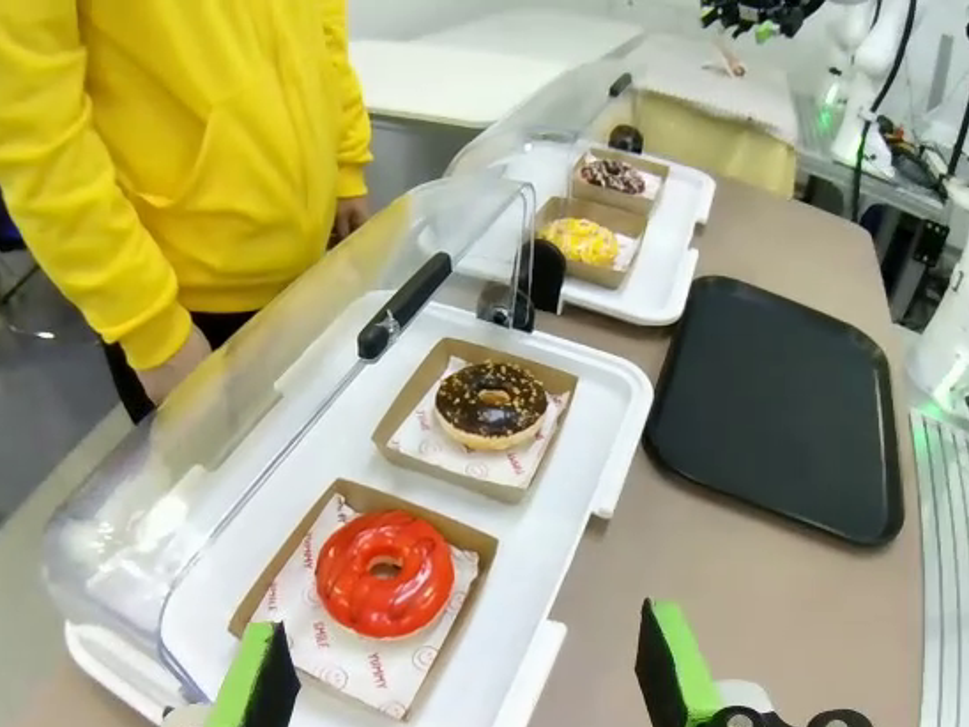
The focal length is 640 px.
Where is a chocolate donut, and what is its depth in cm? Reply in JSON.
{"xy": [492, 405], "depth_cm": 51.3}
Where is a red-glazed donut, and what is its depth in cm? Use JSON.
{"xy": [386, 570], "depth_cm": 42.5}
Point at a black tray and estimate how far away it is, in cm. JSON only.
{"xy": [775, 407], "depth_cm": 56.7}
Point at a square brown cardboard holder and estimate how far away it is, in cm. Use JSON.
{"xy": [559, 381], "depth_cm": 55.7}
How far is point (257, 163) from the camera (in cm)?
60.4
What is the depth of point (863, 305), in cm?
70.2
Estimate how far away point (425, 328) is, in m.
0.63
